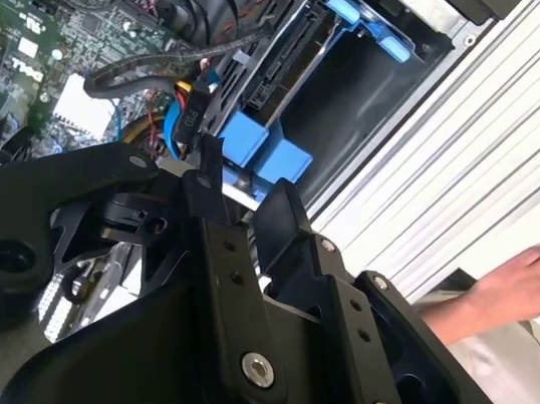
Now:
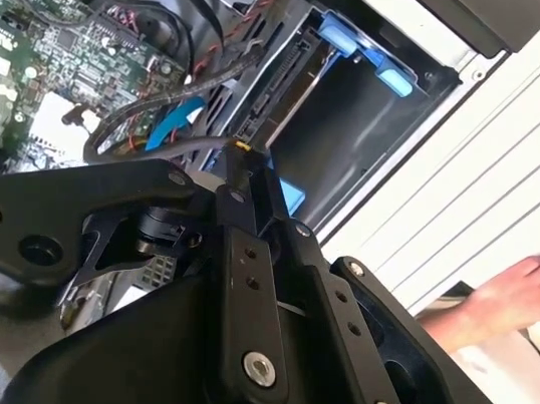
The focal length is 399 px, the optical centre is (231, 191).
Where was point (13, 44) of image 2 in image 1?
[41, 28]
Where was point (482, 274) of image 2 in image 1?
[482, 263]
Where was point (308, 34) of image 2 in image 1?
[316, 6]
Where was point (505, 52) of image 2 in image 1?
[492, 19]
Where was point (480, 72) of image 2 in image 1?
[470, 38]
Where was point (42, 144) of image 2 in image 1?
[65, 124]
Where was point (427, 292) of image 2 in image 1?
[429, 276]
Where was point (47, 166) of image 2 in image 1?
[68, 146]
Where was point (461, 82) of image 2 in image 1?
[453, 48]
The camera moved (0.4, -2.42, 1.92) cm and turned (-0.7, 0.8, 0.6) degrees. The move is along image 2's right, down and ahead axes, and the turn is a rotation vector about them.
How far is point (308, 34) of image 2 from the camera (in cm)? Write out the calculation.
Same point in image 1: (316, 6)
Lens distortion: small
With the camera's turn undone = (316, 6) rotated by (0.7, -0.8, -0.6) degrees = (309, 0)
Parallax in y = 0 - 34 = -34 px
Pixels from centre = 0 - 191 = -191 px
Depth = (focal length * move down - pixels from centre * move ahead) / parallax = (399 * (-2.42) - (-191) * 1.92) / (-34) = (-965.58 - (-366.72)) / (-34) = -598.86 / (-34) = 17.6 cm
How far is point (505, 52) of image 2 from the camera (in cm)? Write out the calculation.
Same point in image 1: (492, 19)
Lens distortion: small
With the camera's turn undone = (492, 19) rotated by (0.7, -0.8, -0.6) degrees = (484, 12)
Parallax in y = 12 - 52 = -40 px
Pixels from centre = 12 - 191 = -179 px
Depth = (focal length * move down - pixels from centre * move ahead) / parallax = (399 * (-2.42) - (-179) * 1.92) / (-40) = (-965.58 - (-343.68)) / (-40) = -621.9 / (-40) = 15.5 cm
